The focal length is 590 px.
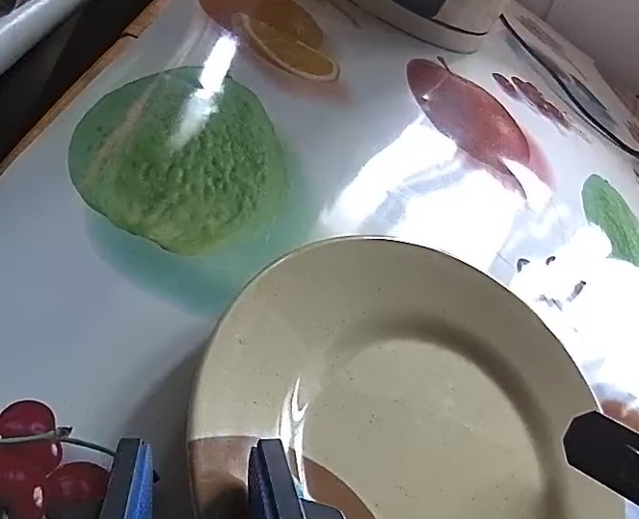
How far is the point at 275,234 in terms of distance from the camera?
19.3 cm

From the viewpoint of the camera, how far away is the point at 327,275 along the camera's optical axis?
0.163 meters

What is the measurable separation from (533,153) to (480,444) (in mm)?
211

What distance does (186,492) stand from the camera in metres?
0.133

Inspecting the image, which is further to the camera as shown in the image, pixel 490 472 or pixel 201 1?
pixel 201 1

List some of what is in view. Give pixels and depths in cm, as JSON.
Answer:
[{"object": "plate", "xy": [431, 413], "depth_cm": 16.3}]

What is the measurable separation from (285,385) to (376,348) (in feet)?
0.113

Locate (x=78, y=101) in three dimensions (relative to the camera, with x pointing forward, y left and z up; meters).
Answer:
(0.187, 0.081, 0.056)

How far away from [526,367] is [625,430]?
0.040m

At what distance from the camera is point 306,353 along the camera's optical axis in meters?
0.152

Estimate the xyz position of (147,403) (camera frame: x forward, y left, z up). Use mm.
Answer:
(141, 42, -36)

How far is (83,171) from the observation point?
17.1 cm

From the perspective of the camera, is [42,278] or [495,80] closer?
[42,278]

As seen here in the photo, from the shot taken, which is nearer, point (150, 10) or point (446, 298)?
point (446, 298)

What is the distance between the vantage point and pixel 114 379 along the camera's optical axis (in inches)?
5.50

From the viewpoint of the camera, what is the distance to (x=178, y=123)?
20.1 centimetres

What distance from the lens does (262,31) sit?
0.263 metres

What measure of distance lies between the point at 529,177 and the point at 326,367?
20.0 centimetres
